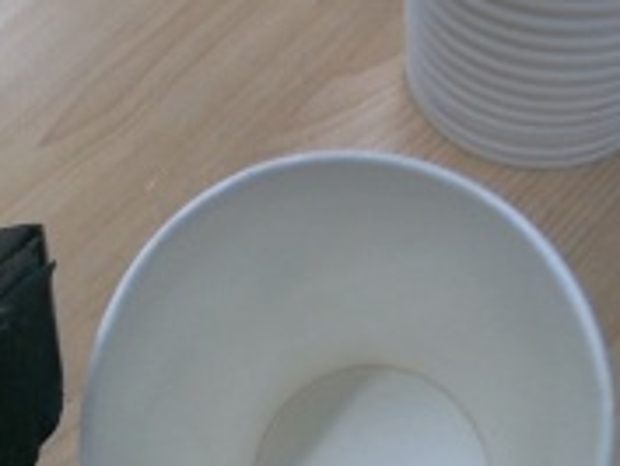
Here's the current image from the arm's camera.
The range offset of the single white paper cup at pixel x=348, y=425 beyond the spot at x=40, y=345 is 3 inches.
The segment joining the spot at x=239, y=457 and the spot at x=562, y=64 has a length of 4 inches.
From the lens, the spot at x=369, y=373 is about 7 inches away.
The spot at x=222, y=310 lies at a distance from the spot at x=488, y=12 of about 3 inches.
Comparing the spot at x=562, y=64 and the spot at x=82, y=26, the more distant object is the spot at x=82, y=26.
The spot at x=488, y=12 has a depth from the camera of 6 inches.
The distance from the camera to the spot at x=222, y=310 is 5 inches.
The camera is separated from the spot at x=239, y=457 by 7 inches.
